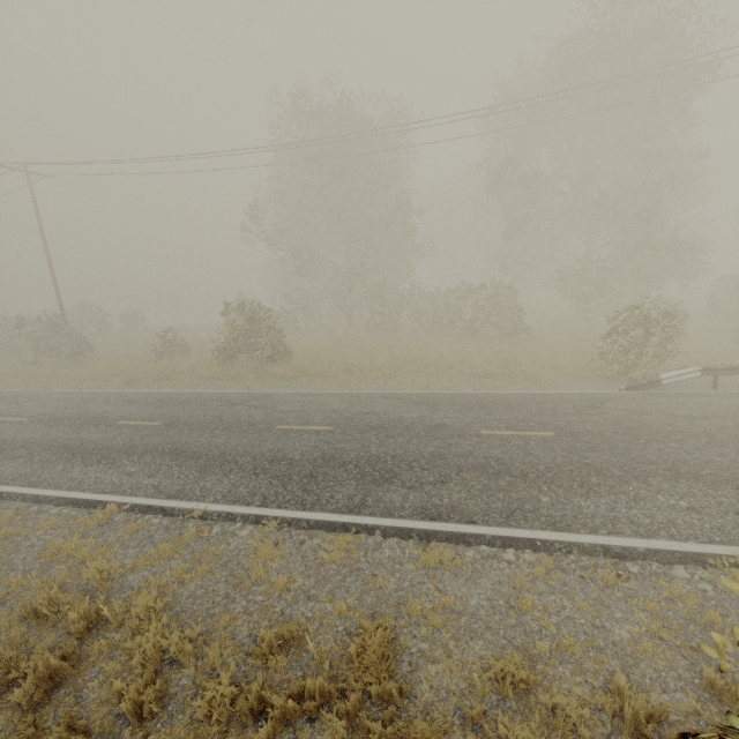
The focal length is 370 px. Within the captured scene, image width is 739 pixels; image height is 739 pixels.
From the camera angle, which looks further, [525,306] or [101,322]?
[101,322]

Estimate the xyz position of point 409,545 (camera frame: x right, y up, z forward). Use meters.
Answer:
(0.68, -2.99, 6.27)

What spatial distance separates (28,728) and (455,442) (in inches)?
320

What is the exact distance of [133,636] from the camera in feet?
16.6

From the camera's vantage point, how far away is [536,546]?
597 centimetres

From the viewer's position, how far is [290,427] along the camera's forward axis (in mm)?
10867

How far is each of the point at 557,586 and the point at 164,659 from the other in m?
5.39

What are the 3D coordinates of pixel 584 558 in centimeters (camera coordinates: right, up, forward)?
(334, -293, 573)

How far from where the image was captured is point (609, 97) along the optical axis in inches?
754

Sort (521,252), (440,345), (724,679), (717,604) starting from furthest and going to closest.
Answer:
(521,252)
(440,345)
(717,604)
(724,679)

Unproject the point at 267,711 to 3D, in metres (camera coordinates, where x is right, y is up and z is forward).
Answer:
(-1.12, -3.77, 4.07)

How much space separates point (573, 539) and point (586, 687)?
7.34ft

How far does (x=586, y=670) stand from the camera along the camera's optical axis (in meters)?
4.22

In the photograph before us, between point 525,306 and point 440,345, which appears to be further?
point 525,306

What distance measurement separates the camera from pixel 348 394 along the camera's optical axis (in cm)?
1377

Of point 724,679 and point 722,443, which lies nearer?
point 724,679

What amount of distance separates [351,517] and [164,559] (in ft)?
10.8

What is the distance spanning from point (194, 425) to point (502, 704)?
34.4 feet

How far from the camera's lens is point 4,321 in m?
29.9

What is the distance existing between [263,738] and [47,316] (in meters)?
29.3

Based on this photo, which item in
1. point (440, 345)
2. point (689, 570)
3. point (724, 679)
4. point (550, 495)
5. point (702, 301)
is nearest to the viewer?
point (724, 679)

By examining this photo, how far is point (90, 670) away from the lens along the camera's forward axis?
15.3ft
